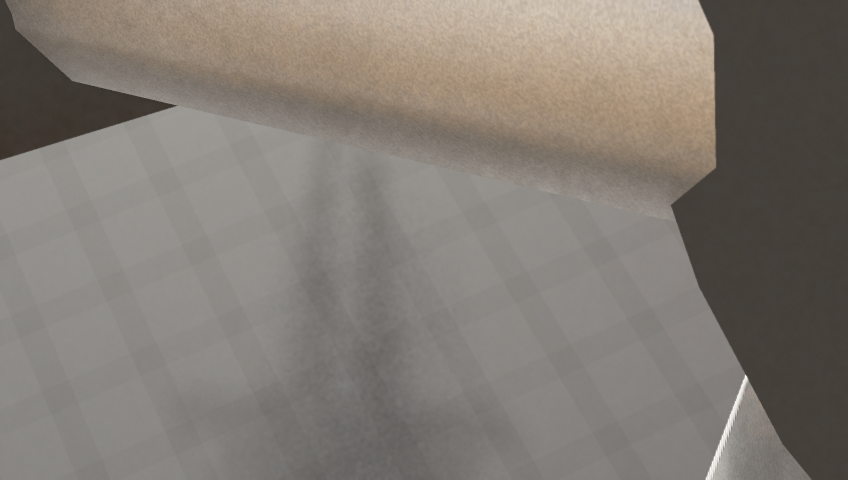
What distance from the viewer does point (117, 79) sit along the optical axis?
29.4cm

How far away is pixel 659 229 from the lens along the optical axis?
62.1 centimetres

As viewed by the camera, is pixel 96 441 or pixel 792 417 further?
pixel 96 441

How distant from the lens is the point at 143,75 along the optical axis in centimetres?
28.1

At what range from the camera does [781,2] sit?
153 millimetres

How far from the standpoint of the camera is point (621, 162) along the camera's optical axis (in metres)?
0.197

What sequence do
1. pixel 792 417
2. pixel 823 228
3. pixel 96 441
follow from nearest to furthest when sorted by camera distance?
pixel 823 228 < pixel 792 417 < pixel 96 441

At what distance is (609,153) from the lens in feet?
0.643

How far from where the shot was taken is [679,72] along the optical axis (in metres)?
0.178

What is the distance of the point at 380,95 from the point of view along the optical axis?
224 mm

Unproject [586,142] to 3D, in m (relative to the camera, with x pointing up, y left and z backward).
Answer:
(0.012, -0.020, -0.197)

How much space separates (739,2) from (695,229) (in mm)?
40

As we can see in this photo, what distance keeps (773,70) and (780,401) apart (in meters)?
0.046

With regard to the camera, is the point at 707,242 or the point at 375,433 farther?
the point at 375,433

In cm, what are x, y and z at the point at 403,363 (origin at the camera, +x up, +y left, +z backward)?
(-4.6, 0.8, -59.2)

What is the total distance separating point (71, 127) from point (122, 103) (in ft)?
0.040

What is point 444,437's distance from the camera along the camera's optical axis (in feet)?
1.893

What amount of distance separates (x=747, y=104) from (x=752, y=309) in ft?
0.094

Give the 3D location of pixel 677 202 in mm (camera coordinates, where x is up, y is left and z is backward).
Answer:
(5, -32, -198)

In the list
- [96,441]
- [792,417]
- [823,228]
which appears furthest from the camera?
[96,441]

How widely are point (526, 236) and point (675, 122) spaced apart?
437 millimetres

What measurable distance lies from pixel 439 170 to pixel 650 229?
0.087m

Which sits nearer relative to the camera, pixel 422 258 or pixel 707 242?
pixel 707 242
